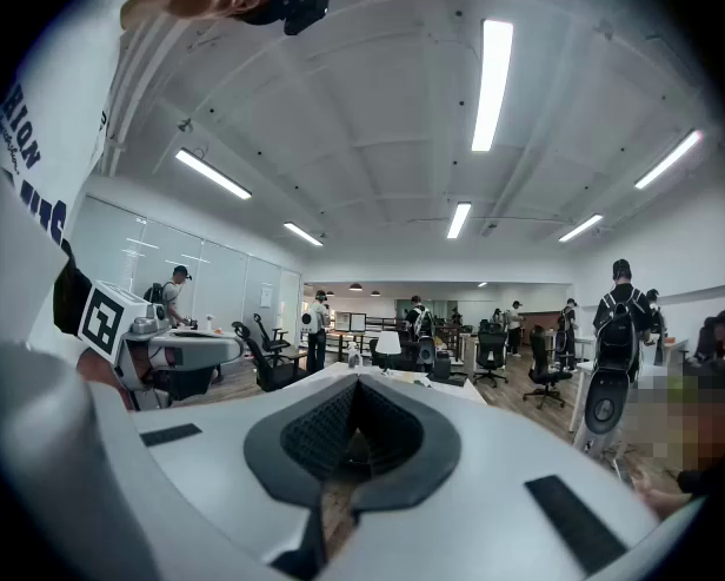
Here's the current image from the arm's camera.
Input: How far does point column 393, row 308 lie from the point of view of this shot? Report lengths in metres.
Output: About 5.75m.
Input: How far does point column 379, row 186 lie from the point of view of this shot? Report lengths in metres.
Output: About 3.26m.
Input: How far does point column 259, row 342 lie from the point of view of this shot? Report lengths in metres.
Output: About 3.92m.
Input: How far does point column 500, row 242 lie from the point of view of this shot? Report lengths in metres.
Output: About 3.86m.
Input: How far does point column 306, row 276 lie from the point of view of this shot? Report lengths in metres.
Output: About 5.52m.
Input: How far does point column 337, row 193 lie from the point of view of this shot? Report lengths in metres.
Output: About 3.56m.
